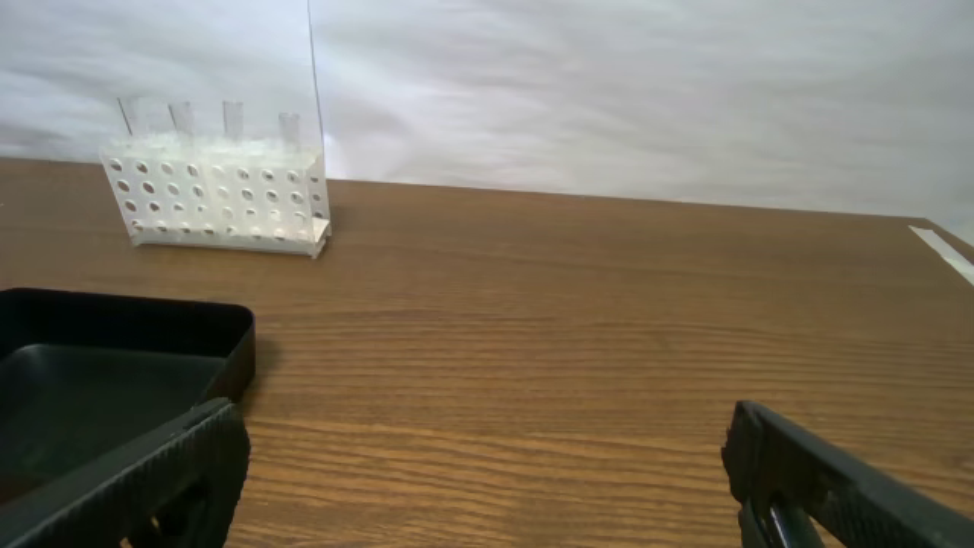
Which way to the black rectangular plastic tray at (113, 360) from the tool tip, left or right?
Answer: left
What is the fingertip distance to the white perforated rack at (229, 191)? Report lengths in centimeters. Just the number.
Answer: 41.9
Along the gripper's pointing direction, would the black rectangular plastic tray lie beyond a 7cm advance?
Answer: Yes.
